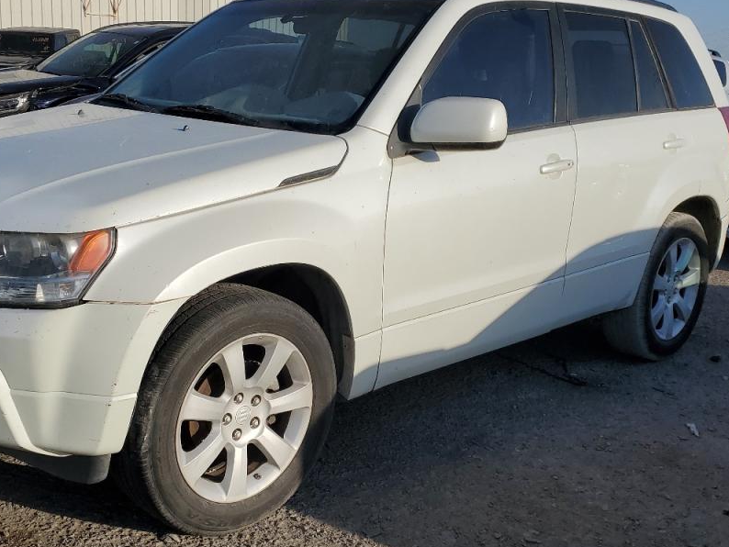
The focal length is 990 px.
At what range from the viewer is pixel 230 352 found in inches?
124

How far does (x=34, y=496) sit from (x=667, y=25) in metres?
4.03

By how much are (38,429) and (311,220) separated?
1100mm

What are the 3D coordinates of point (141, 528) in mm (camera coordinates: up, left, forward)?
(-866, 757, 3332)

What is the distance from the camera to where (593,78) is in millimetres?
4689

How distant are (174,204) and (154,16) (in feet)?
79.2

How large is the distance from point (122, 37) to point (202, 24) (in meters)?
6.02

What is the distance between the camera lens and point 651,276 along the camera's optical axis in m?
5.13

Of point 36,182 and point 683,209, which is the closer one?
point 36,182

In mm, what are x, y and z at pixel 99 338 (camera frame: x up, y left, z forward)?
(-188, 770, 2846)

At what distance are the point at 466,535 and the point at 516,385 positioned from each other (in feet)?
5.27

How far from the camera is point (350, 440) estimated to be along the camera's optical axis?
4.18 m

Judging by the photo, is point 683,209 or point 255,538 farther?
point 683,209

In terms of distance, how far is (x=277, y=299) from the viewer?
325 centimetres

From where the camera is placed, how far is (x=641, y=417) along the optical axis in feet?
15.4

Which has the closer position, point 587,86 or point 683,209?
point 587,86

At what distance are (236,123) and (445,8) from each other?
98cm

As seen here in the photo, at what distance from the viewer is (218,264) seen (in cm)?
303

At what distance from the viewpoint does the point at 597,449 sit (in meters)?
4.28

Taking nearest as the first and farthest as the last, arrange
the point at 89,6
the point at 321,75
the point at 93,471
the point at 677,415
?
the point at 93,471 < the point at 321,75 < the point at 677,415 < the point at 89,6

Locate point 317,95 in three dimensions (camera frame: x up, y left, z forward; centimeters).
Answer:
(69, 18, 385)

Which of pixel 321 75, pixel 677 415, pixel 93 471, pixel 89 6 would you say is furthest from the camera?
pixel 89 6

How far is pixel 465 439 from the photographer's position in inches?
169
